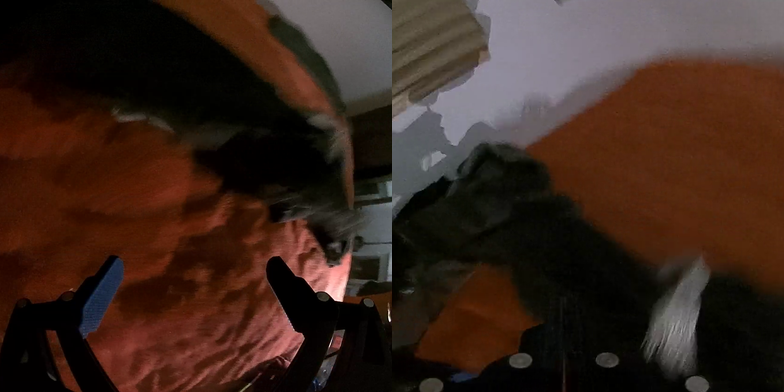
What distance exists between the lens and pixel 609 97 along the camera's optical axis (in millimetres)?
923

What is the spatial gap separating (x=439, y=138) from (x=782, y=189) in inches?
34.58

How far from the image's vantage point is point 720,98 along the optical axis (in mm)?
667

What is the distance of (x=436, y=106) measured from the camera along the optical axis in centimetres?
75.7

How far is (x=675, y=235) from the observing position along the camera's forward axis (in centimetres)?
39.3

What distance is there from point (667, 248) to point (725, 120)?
37.7 centimetres

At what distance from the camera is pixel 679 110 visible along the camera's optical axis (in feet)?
2.243

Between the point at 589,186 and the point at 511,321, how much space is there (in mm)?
299

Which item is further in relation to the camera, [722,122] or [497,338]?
[722,122]

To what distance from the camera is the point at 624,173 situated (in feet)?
1.828

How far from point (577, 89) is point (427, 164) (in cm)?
60.7

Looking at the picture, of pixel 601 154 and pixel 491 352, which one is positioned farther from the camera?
pixel 601 154

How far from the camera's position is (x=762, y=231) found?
0.339 meters

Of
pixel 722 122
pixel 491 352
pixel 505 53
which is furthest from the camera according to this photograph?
pixel 505 53

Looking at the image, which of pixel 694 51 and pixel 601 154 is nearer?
pixel 601 154

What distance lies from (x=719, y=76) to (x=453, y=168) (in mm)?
883

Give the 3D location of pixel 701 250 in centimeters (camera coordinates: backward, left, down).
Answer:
(-35.6, -15.1, 6.8)

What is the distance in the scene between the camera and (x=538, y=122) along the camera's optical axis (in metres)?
0.994

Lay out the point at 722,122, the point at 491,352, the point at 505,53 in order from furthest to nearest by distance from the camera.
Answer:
the point at 505,53
the point at 722,122
the point at 491,352

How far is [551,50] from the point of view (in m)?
0.939

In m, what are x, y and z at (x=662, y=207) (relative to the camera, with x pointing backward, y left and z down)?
(-0.446, -0.119, 0.016)

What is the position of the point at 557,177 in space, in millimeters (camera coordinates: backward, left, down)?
(-643, 68, -43)

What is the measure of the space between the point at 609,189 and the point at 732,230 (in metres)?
0.243
